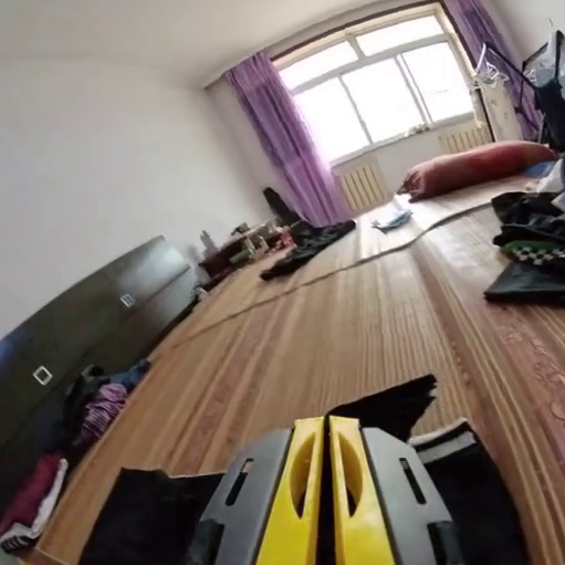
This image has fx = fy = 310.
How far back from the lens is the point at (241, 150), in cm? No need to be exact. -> approx. 464 centimetres
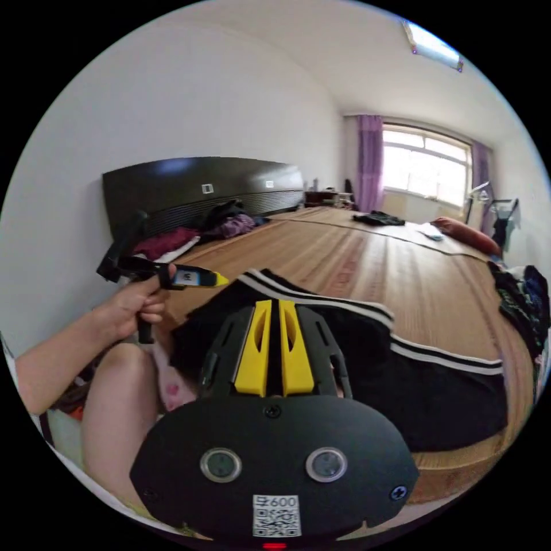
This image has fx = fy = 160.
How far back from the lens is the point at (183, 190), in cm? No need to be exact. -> approx. 98 centimetres
